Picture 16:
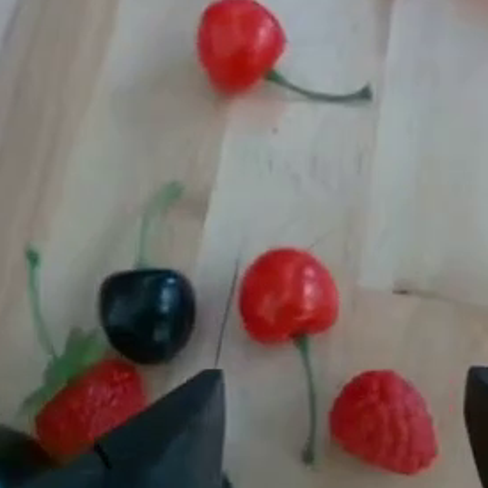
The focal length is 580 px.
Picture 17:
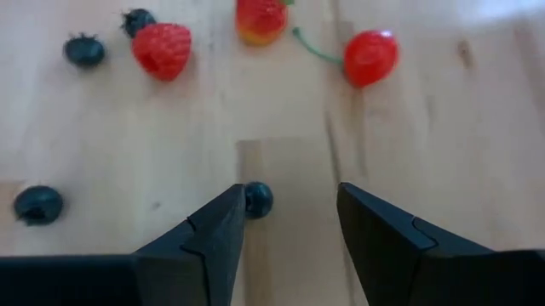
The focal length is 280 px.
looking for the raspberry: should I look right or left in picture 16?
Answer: right
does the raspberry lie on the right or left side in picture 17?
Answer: left
